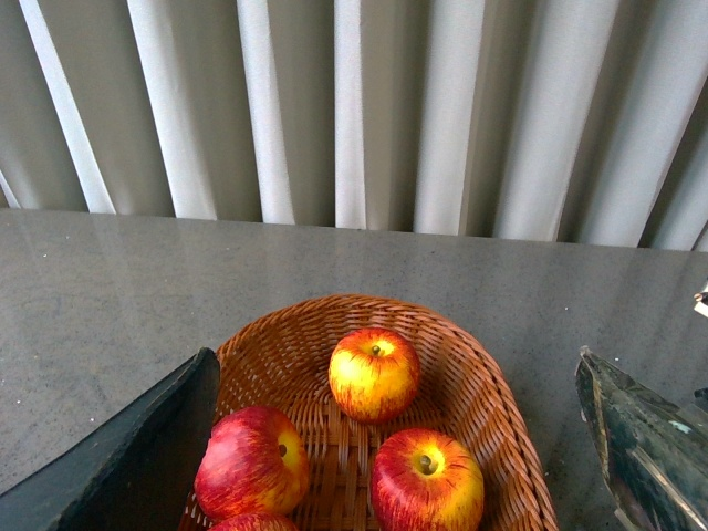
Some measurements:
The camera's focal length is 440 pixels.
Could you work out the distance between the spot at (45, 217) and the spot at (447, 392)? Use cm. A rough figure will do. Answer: ~75 centimeters
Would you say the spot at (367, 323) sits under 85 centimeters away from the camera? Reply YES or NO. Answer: YES
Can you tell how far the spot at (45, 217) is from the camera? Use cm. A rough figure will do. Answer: ~76 centimeters
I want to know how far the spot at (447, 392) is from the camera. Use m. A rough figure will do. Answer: ~0.38 meters
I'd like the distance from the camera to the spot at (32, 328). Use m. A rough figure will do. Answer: ~0.50 meters
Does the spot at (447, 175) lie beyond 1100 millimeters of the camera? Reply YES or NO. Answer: NO
